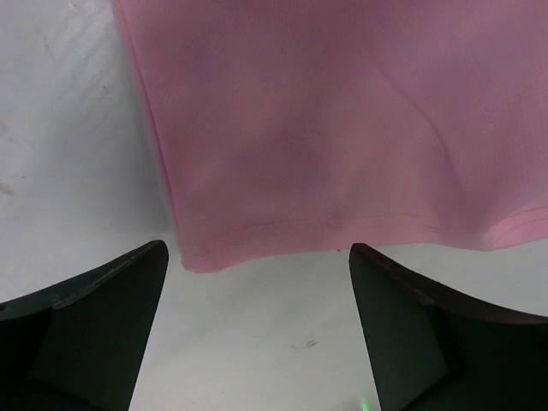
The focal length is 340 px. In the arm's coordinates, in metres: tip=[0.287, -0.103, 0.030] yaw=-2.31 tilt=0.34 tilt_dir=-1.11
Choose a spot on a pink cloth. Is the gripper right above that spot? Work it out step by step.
Pink cloth: at (320, 124)
Spot straight below the gripper: (255, 230)
Offset right in the image ≈ 0.027 m
Offset up in the image ≈ 0.052 m
Image right, in the arm's axes = (cos(yaw), sin(yaw)) = (cos(-2.31), sin(-2.31)) = (-0.674, -0.739)
Image up, in the arm's axes = (-sin(yaw), cos(yaw)) = (0.739, -0.674)
Move = offset right * image right + offset up * image up = 0.027 * (-0.674, -0.739) + 0.052 * (0.739, -0.674) = (0.020, -0.055) m
New position = tip + move = (0.287, -0.103) + (0.020, -0.055) = (0.307, -0.158) m
Length of the move = sqrt(0.020^2 + (-0.055)^2) = 0.059 m
Lined up (within 0.02 m)? 0.059 >= 0.02, so no
